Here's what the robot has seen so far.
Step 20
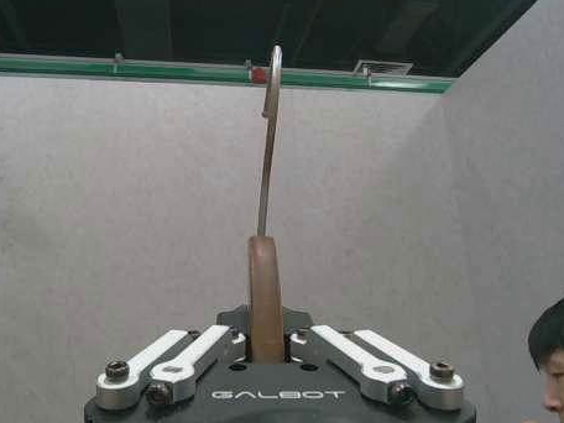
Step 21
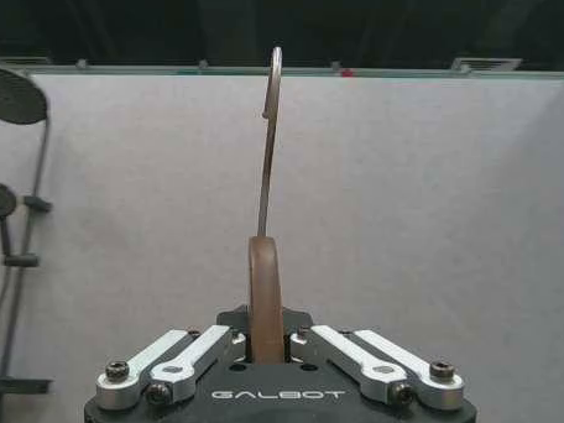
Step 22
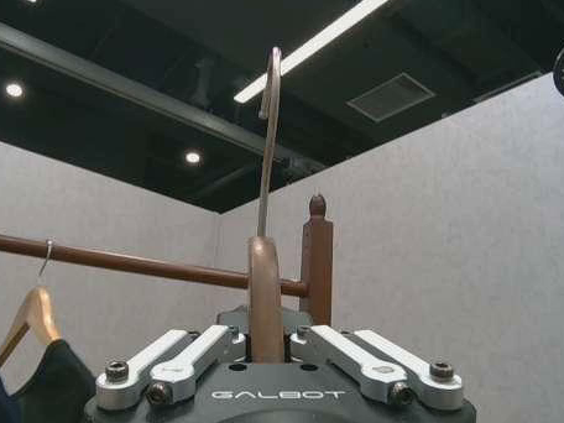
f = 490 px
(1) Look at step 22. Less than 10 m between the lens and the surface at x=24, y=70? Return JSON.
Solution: {"value": true}
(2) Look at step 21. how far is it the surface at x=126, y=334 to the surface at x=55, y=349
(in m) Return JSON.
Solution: {"value_m": 0.22}
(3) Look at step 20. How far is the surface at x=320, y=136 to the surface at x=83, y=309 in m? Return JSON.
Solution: {"value_m": 1.07}
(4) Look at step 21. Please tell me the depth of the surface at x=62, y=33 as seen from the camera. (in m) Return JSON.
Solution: {"value_m": 4.39}
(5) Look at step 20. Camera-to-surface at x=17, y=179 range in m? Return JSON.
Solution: {"value_m": 1.59}
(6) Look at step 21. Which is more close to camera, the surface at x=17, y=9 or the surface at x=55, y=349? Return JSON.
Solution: {"value": "surface at x=55, y=349"}
